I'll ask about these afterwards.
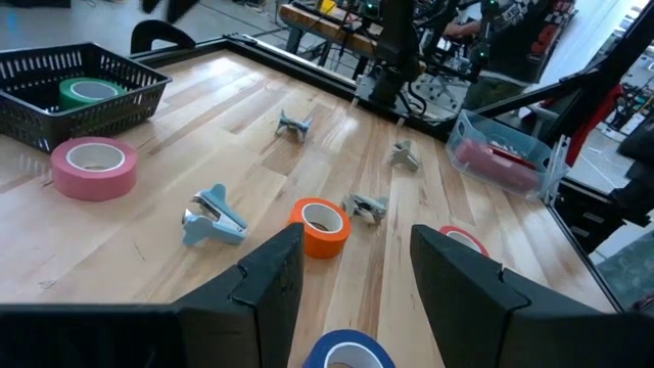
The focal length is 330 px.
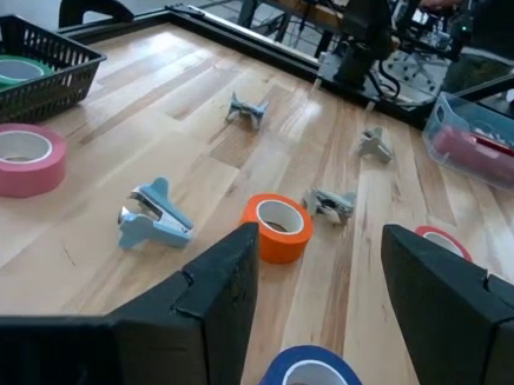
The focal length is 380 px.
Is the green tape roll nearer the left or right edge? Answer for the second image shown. left
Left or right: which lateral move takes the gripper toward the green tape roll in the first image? left
